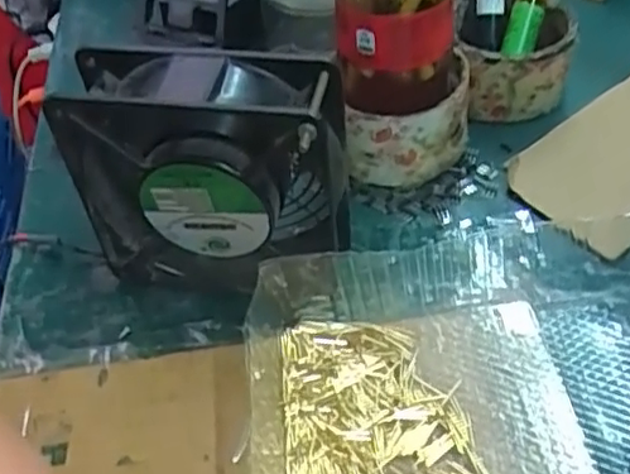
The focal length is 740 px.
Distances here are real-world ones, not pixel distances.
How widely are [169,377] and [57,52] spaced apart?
432 millimetres

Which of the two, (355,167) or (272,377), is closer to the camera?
(272,377)

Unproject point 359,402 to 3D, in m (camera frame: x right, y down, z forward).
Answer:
(0.019, 0.072, 0.320)

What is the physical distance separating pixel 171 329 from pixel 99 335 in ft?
0.121

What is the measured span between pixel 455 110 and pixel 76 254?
0.218m

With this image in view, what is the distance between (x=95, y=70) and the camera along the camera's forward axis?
0.330m

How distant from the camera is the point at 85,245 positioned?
0.397m

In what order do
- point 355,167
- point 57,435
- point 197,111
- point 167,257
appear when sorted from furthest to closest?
1. point 355,167
2. point 167,257
3. point 57,435
4. point 197,111

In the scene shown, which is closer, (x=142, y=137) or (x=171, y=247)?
(x=142, y=137)

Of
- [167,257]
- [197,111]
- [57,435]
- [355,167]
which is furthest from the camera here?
[355,167]

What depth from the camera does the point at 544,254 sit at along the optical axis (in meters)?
0.375

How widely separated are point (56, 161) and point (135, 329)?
132 mm

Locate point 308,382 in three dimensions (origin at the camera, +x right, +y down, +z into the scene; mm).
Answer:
(-3, 64, 326)

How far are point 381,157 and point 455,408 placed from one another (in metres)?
0.147

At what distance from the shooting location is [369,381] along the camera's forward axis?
0.326m

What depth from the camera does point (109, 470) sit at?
31.4 centimetres

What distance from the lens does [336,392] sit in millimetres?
323

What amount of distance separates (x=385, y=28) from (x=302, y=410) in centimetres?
18.3

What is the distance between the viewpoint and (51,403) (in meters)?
0.339

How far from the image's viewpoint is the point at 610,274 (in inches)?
14.24

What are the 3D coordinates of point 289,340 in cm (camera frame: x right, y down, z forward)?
(-1.2, 4.8, 34.1)

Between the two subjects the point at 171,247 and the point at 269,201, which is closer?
the point at 269,201

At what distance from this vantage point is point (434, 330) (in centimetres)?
34.8
